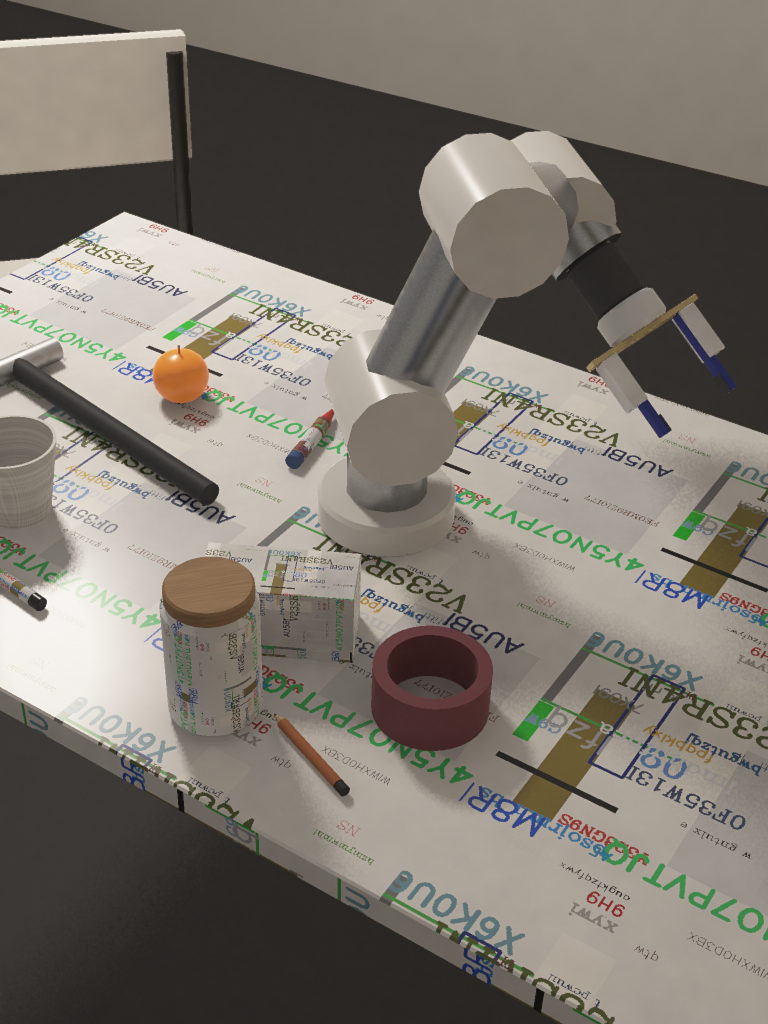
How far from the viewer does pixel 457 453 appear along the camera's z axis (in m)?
1.525

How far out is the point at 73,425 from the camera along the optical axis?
1546 millimetres

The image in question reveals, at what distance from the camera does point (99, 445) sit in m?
1.518

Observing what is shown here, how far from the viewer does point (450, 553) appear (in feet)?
4.568

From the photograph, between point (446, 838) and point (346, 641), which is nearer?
point (446, 838)

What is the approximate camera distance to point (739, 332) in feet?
11.006

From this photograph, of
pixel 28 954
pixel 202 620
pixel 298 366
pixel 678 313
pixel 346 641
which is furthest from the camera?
pixel 28 954

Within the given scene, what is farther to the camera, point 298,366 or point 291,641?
point 298,366

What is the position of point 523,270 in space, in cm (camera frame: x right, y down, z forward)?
(11.9, -20.5, 123.3)

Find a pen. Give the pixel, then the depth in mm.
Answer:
(312, 756), 1168 mm

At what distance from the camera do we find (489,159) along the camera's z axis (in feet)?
4.028

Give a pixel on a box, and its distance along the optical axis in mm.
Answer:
(303, 599), 1227 mm

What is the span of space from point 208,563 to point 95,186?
292.9cm

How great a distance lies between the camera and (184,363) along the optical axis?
5.090 feet

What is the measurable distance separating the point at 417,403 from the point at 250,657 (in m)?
0.287

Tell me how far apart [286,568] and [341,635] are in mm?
75

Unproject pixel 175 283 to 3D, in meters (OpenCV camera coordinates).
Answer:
(-0.258, -0.283, 1.797)

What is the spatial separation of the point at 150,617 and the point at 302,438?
0.964 feet

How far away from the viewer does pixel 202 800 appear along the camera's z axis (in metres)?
1.141
